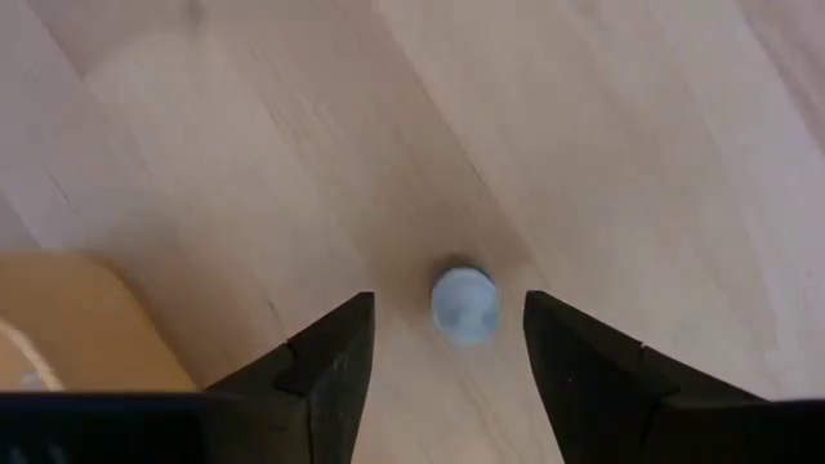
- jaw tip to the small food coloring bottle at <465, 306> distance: 1.2 centimetres
